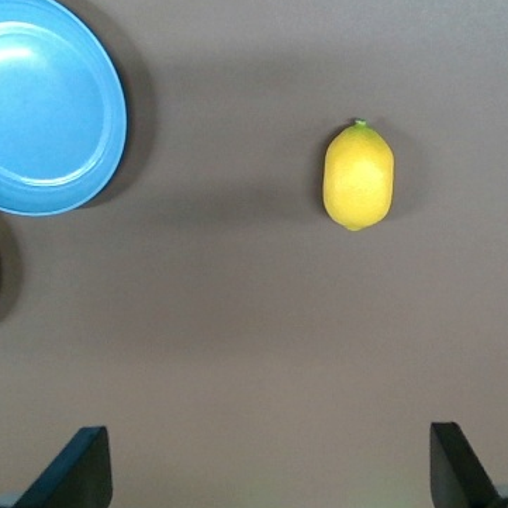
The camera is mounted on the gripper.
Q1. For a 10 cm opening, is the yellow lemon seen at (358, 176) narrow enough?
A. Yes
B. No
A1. A

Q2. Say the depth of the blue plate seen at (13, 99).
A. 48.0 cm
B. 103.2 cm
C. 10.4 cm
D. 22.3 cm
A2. A

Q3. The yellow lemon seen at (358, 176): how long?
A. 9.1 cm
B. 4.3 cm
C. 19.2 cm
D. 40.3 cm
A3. A

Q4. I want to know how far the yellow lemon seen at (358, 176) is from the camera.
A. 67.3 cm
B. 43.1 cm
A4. B

